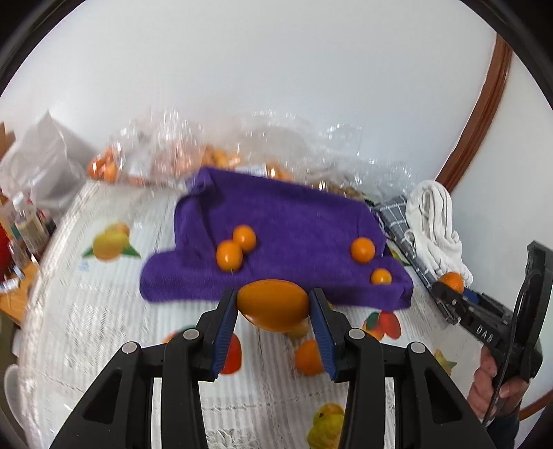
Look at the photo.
Depth reading at the purple towel located at (x=277, y=221)?
1. 0.338 meters
2. 0.215 meters
Answer: 1.
dist the spot at (x=201, y=82) to the smooth orange fruit located at (x=273, y=304)?
1. 0.885 meters
2. 0.413 meters
Answer: 2.
The purple towel located at (x=277, y=221) to the spot at (x=422, y=107), how far?
1. 0.505 meters
2. 1.264 meters
3. 0.799 meters
Answer: 1.
Please report the distance between the lens and the smooth orange fruit located at (x=273, y=304).
1. 0.107 meters
2. 0.064 meters
3. 0.303 meters
4. 0.180 meters
Answer: 1.
At what distance from the camera does the spot at (x=201, y=82) appear?
1. 2.245 meters
2. 0.598 meters
3. 0.308 meters
4. 1.159 meters
Answer: 3.
From the camera's viewpoint, is the spot at (x=422, y=107) closer in than the spot at (x=323, y=313)?
1. Yes
2. No
Answer: 2.
Depth to the spot at (x=301, y=144), please.
1. 0.057 meters
2. 0.205 meters
3. 0.389 meters
4. 0.108 meters
Answer: 3.
